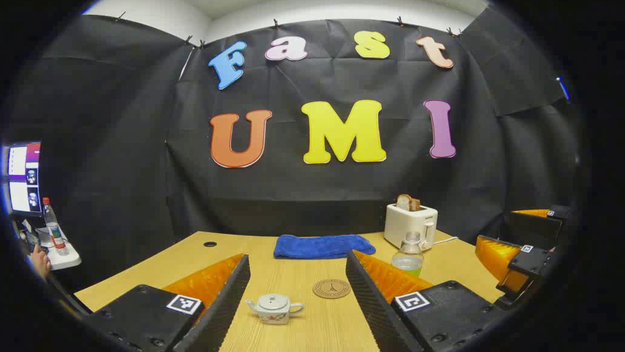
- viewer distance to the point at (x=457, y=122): 697 millimetres
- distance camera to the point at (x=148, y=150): 686 millimetres
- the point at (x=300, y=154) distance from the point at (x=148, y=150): 752 millimetres
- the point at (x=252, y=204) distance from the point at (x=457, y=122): 1030 millimetres
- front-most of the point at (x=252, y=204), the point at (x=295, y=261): The point at (x=295, y=261)
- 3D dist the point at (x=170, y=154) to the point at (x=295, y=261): 843 millimetres
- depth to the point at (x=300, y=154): 777 millimetres
